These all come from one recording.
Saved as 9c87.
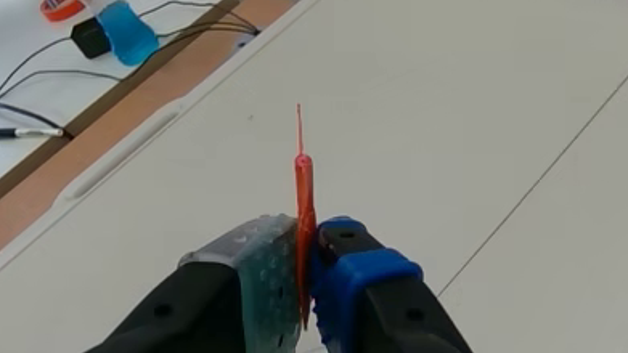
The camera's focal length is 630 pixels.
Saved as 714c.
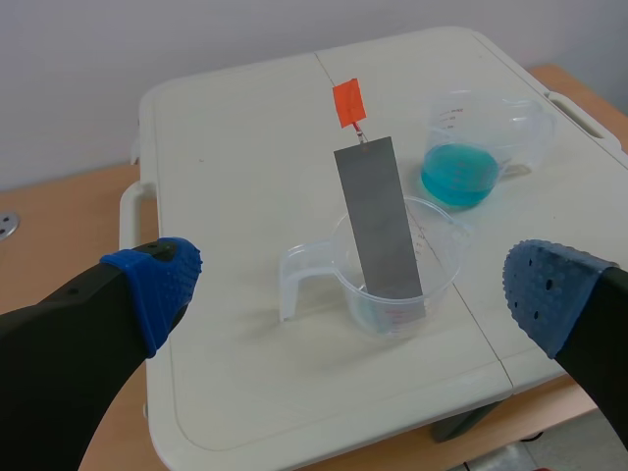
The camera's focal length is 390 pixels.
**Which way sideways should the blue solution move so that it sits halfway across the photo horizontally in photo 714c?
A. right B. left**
B. left

